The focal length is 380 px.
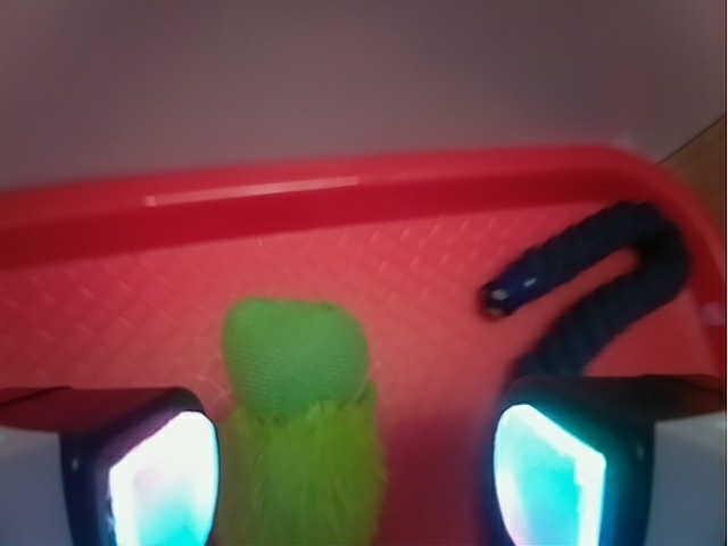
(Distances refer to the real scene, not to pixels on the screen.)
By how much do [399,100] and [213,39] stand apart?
0.054 m

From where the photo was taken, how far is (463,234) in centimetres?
13.9

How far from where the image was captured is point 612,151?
0.477 feet

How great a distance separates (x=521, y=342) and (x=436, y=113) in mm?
83

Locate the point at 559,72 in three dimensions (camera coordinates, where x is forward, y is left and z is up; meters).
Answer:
(0.109, -0.066, 0.063)

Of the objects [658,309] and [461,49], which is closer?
[461,49]

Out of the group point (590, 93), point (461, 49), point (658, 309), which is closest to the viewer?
point (461, 49)

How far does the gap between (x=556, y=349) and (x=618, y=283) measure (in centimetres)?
4.0

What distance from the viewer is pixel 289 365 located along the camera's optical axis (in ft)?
0.284

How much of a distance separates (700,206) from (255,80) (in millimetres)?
184

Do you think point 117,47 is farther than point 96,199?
No

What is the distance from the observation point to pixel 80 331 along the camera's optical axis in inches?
4.24

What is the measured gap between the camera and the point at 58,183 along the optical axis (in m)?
0.111

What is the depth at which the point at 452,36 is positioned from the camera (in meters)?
0.093

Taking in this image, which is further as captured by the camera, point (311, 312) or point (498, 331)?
point (498, 331)

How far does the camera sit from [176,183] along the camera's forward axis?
4.55 inches

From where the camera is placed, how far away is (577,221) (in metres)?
0.149

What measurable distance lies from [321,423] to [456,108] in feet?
0.334

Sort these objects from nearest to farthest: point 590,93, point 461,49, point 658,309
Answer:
1. point 461,49
2. point 590,93
3. point 658,309

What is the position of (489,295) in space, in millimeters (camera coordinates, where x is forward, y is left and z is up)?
(124, -48, -6)

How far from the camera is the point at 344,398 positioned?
0.285ft

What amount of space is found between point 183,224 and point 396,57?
0.261ft

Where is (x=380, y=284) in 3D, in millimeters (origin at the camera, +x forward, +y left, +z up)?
(128, -12, -2)
